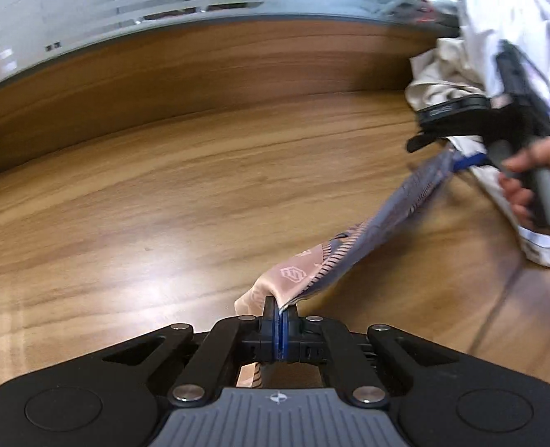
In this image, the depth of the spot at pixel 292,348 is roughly 101 millimeters.
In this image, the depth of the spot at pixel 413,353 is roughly 81 millimeters.
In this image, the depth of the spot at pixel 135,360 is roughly 79 millimeters.
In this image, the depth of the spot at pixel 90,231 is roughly 280 millimeters.
